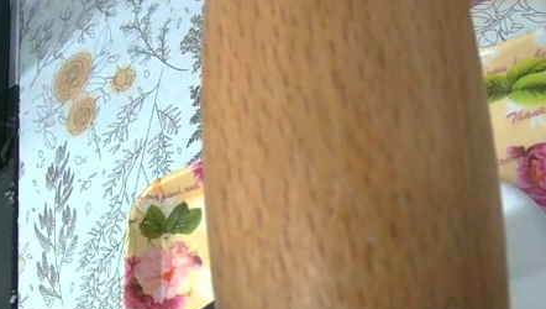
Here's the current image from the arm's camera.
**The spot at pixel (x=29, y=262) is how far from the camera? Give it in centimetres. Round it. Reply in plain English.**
The spot at pixel (x=29, y=262) appears at a camera distance of 35 centimetres.

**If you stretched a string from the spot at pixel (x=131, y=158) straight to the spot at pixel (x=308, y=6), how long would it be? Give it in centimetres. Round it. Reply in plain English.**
A string stretched from the spot at pixel (x=131, y=158) to the spot at pixel (x=308, y=6) would measure 28 centimetres.

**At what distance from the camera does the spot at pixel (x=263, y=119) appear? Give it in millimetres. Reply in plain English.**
Relative to the camera, the spot at pixel (x=263, y=119) sits at a depth of 70 millimetres.

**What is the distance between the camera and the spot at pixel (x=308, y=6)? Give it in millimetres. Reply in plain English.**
In this image, the depth of the spot at pixel (x=308, y=6) is roughly 72 millimetres.

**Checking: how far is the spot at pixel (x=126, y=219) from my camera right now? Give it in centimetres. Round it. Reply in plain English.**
From where the picture was taken, the spot at pixel (x=126, y=219) is about 31 centimetres away.

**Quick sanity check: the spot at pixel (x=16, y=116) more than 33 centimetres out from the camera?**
Yes

